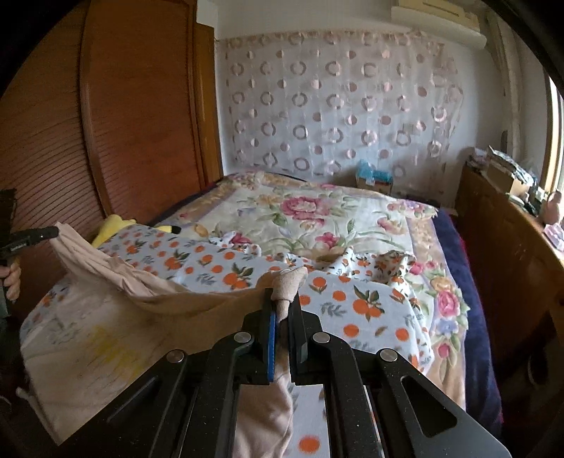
- distance from camera to the spot at pixel (109, 200): 28.1in
- greater camera distance (the spot at pixel (284, 88), the spot at pixel (268, 197)): the spot at pixel (284, 88)
- depth reading for the spot at pixel (420, 161): 58.4in
- the spot at pixel (437, 107) z distance from camera: 46.8in
- camera-to-spot at pixel (420, 230) distance: 30.7in
- distance camera to the spot at pixel (293, 158): 75.8in
